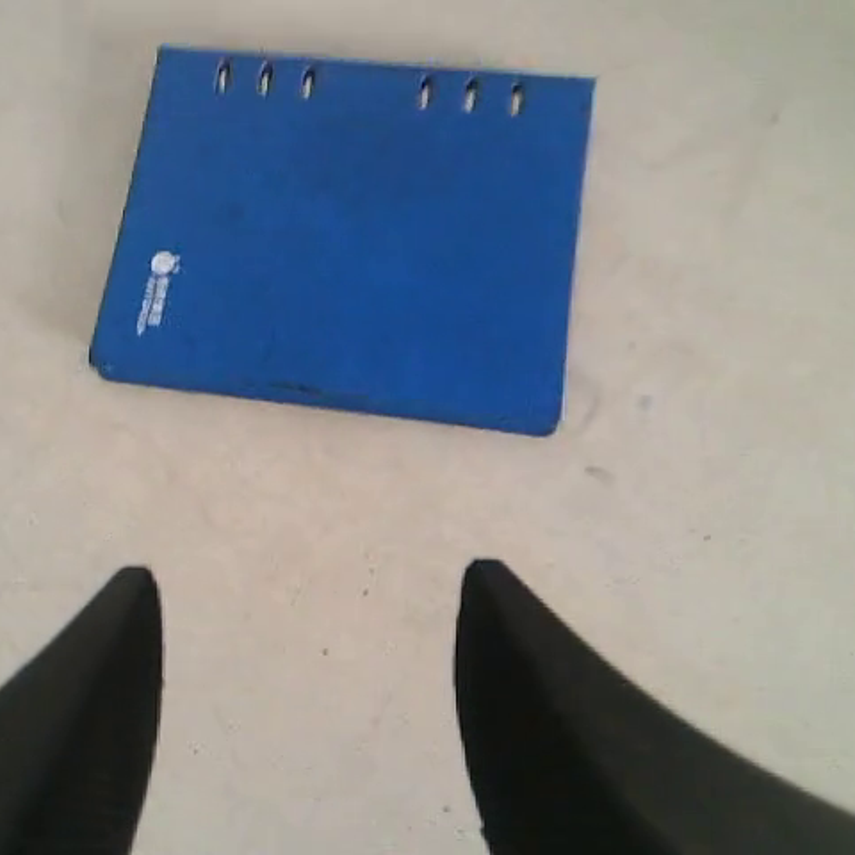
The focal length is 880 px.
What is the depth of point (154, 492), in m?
0.36
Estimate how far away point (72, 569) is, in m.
0.35
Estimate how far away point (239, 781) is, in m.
0.32
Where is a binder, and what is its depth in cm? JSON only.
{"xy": [348, 241], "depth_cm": 36.0}
